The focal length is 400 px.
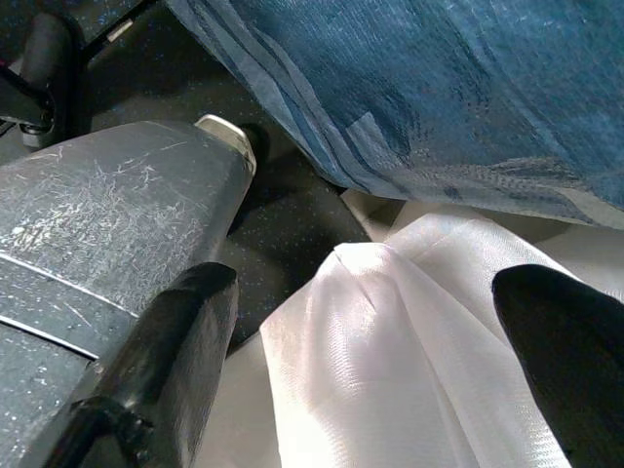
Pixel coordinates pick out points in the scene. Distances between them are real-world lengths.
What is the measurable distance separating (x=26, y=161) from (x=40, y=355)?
61mm

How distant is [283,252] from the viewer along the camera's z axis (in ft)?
1.998

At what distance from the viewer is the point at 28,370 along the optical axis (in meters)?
0.069

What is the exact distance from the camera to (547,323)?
0.079 metres

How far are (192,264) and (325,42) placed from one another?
0.323ft

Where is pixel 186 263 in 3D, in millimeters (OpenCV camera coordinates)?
(-35, 9, 109)

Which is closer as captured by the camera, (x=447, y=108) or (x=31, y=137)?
(x=447, y=108)

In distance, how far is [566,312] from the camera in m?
0.073

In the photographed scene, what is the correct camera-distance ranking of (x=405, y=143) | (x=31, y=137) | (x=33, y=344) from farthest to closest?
(x=31, y=137)
(x=405, y=143)
(x=33, y=344)

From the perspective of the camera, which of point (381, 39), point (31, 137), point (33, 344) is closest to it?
point (33, 344)

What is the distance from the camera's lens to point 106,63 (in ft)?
1.675

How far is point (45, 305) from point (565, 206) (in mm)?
181

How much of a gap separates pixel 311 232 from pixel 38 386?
53.7cm

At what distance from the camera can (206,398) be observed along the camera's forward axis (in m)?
0.080

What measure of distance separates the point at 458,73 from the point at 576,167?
0.150ft

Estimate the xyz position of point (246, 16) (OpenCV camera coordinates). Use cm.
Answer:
(-3.1, -9.9, 18.3)

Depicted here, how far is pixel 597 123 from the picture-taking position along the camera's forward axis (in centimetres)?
10.4

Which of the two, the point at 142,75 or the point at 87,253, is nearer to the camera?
the point at 87,253

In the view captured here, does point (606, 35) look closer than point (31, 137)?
Yes

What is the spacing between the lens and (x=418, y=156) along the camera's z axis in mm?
178

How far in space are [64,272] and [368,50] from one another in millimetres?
114

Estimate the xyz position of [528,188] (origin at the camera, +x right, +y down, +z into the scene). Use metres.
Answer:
(0.089, -0.017, 0.163)

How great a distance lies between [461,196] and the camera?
20.8 centimetres
